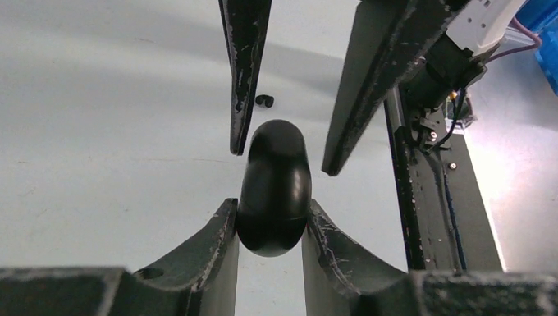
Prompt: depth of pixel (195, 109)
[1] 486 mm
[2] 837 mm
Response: [1] 486 mm

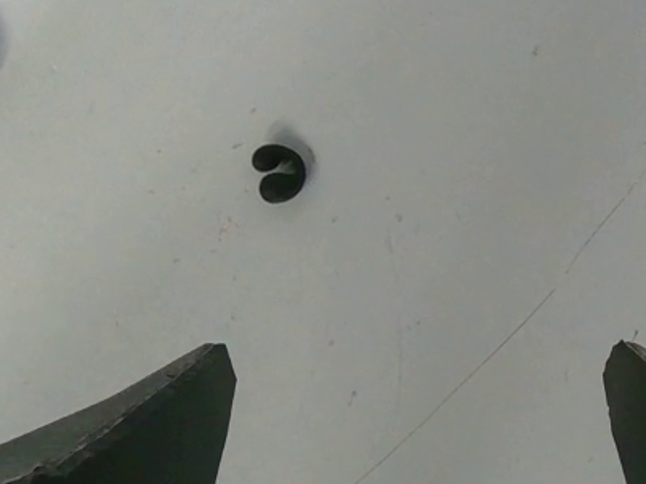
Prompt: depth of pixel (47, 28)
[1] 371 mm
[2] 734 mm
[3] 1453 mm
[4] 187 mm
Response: [1] 371 mm

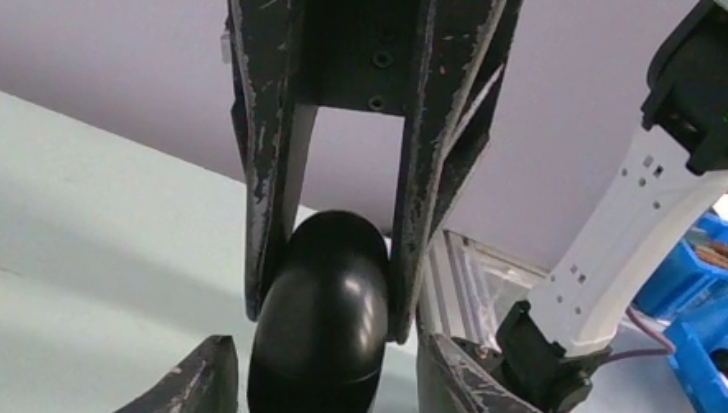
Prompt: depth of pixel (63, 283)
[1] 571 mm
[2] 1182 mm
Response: [1] 571 mm

